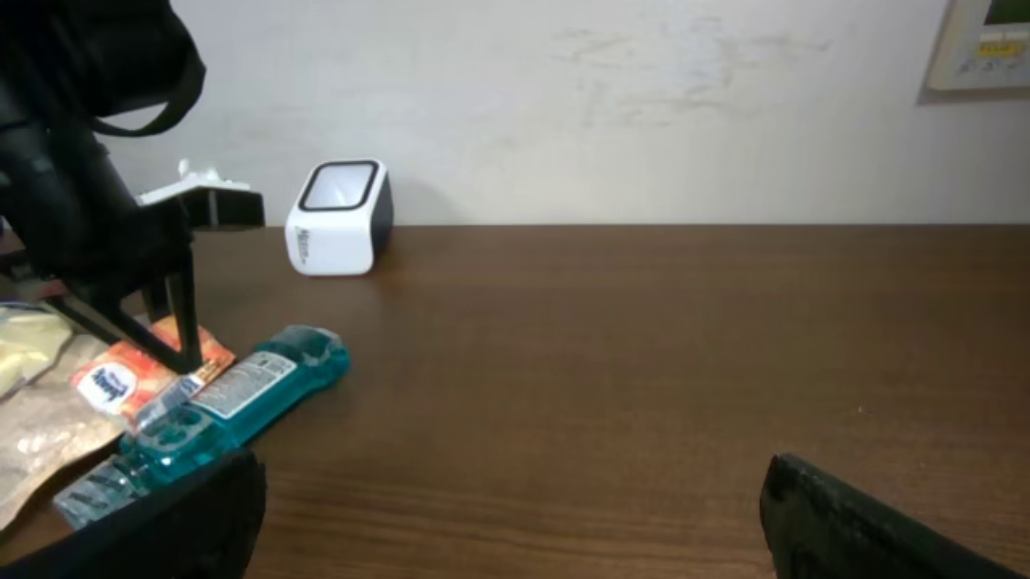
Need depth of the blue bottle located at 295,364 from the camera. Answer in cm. 35.6 cm
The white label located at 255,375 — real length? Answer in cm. 5.7 cm
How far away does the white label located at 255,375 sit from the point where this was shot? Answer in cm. 34.4 cm
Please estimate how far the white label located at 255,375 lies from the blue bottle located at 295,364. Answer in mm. 26 mm
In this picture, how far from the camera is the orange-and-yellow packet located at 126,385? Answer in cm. 31.7 cm
